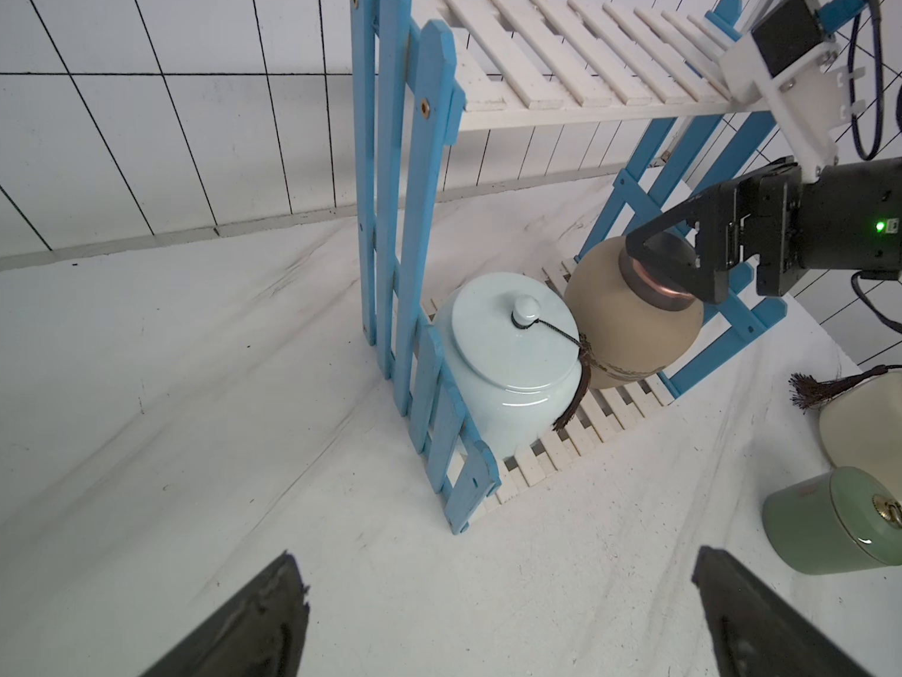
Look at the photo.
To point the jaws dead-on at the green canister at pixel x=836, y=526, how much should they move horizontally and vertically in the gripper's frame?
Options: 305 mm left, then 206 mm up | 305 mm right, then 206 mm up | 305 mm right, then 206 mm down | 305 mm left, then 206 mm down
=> 305 mm right, then 206 mm down
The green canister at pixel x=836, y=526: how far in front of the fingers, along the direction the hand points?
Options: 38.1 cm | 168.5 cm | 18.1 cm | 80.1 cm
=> 18.1 cm
